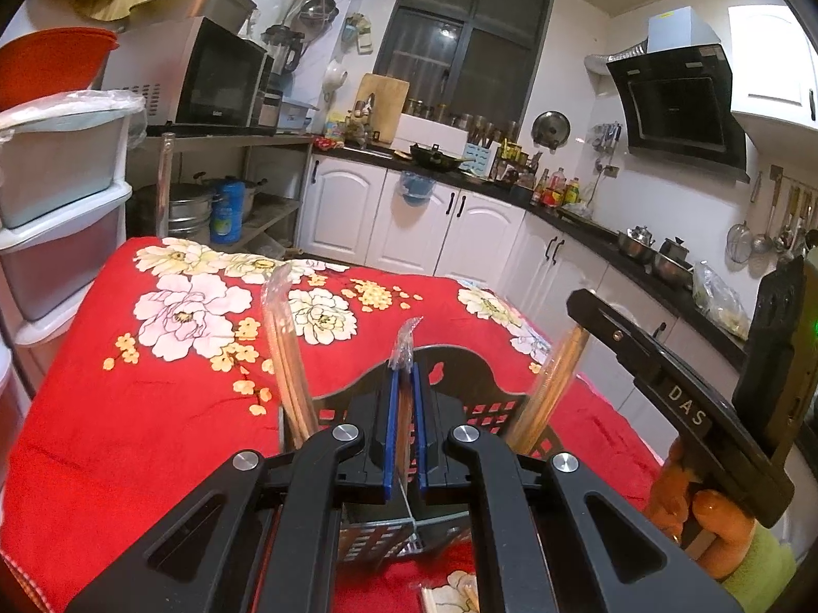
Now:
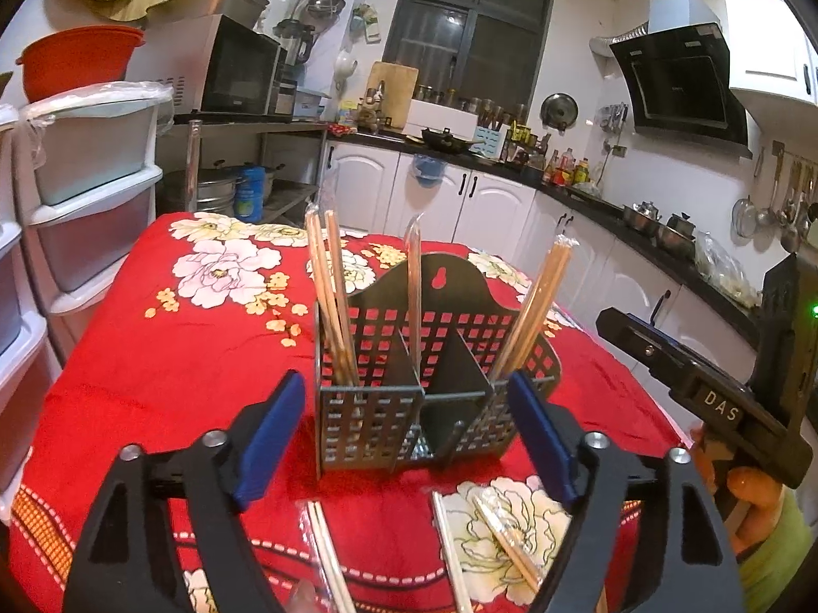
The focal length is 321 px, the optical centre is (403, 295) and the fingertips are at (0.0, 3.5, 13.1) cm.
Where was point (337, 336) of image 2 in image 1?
[302, 426]
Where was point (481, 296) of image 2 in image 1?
[481, 383]
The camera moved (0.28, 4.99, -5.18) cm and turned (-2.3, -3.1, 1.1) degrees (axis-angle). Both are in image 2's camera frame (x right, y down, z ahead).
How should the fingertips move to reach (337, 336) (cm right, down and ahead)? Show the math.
Match in image 1: (302, 426)
Lens distortion: too large to triangulate
Depth by eye ≈ 21.3 cm
Right of the camera = (x - centre x) * depth / focal length = (337 - 403) * 21.3 / 321 = -4.4 cm
Down from the camera = (y - centre y) * depth / focal length = (336 - 295) * 21.3 / 321 = 2.7 cm
Offset = (right, down, depth) - fingertips = (-4.4, 2.7, 21.3) - (0.0, 3.5, 13.1) = (-4.4, -0.8, 8.2) cm
If I closed now, would that point be between the fingertips? no
